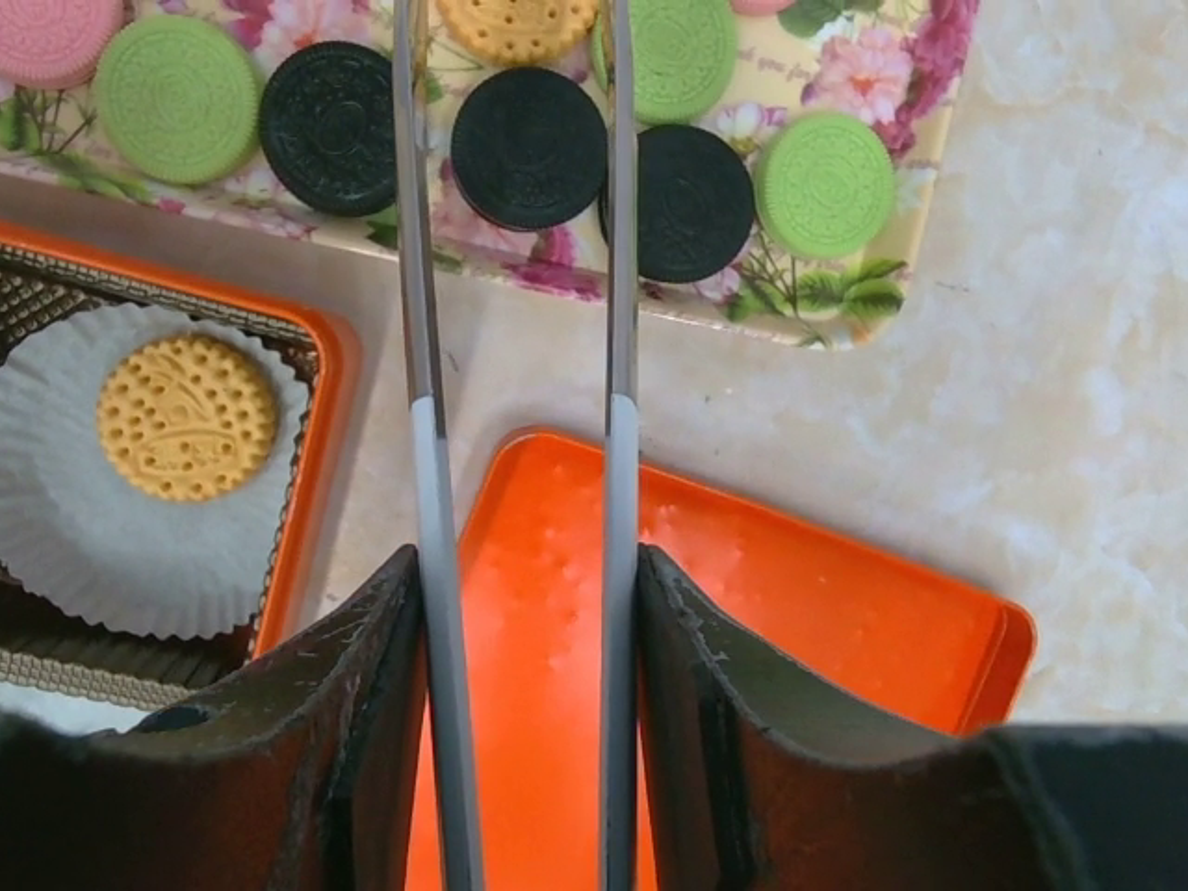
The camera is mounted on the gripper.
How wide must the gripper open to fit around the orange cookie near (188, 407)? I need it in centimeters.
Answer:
4.9 cm
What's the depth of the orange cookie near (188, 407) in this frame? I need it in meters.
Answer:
0.227 m
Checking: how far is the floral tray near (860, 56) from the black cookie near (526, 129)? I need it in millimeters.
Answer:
112 mm
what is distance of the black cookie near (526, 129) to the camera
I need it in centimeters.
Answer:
22.9 cm
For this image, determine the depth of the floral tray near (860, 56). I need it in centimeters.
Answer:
25.3 cm
